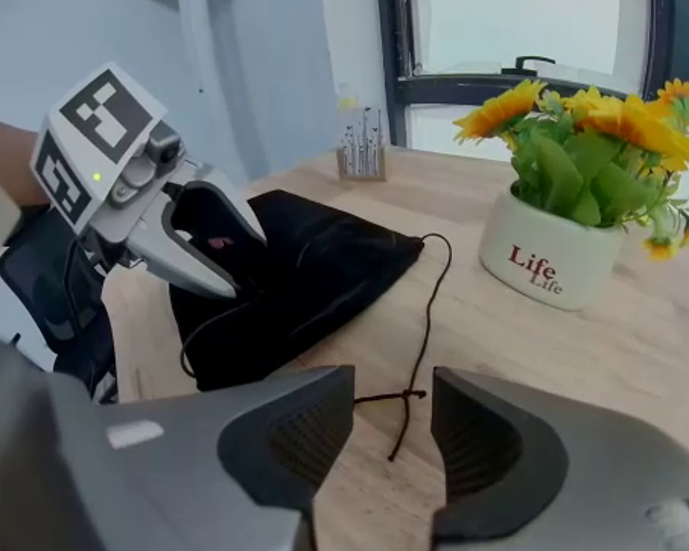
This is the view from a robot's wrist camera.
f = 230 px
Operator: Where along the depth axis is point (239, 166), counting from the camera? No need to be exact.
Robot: It's about 118cm away.
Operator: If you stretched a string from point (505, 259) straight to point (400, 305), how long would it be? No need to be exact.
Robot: They're about 10cm apart.
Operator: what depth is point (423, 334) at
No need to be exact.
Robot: 17cm or so.
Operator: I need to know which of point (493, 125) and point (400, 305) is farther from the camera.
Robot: Point (400, 305) is the farther one.
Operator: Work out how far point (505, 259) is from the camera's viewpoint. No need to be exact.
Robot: Roughly 16cm from the viewpoint.
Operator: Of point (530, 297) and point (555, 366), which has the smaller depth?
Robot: That would be point (555, 366).
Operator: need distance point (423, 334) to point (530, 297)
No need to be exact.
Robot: Approximately 10cm.
